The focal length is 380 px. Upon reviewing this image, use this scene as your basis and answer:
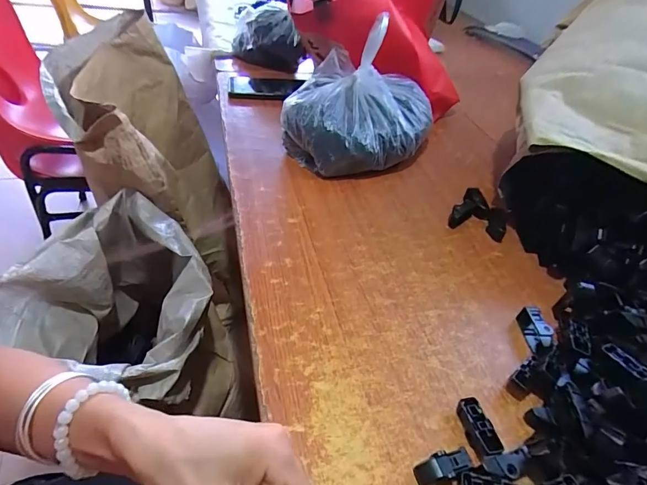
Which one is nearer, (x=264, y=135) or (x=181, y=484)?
(x=181, y=484)

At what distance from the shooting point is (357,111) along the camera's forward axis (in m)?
0.56

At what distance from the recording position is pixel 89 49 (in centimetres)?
73.7

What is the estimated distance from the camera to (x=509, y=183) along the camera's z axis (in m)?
0.54

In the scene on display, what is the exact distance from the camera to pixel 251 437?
0.20 meters

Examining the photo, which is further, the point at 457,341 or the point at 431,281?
the point at 431,281

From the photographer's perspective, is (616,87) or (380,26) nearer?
(616,87)

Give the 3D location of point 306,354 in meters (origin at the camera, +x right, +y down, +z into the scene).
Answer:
(-0.016, 0.107, 0.362)

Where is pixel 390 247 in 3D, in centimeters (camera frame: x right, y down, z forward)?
(8.6, 0.7, 48.3)

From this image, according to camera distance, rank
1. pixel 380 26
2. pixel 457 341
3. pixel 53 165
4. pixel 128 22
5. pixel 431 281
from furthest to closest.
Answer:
pixel 53 165 → pixel 128 22 → pixel 380 26 → pixel 431 281 → pixel 457 341

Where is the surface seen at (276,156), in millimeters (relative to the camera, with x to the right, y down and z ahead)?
(-74, -135, 593)

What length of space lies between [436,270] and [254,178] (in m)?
0.28

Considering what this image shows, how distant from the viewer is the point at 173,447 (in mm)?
198

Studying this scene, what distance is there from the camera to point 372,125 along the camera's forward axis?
0.55 meters

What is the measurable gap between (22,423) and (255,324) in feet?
0.61

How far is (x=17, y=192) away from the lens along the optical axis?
4.576ft

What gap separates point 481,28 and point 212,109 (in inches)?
32.91

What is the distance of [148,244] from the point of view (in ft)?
2.24

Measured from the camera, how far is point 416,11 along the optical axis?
66.6 centimetres

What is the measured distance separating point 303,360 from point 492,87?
114.3 centimetres

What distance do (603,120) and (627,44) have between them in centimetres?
13.0

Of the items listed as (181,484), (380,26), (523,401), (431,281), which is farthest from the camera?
(380,26)

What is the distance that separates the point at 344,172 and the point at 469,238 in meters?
0.20
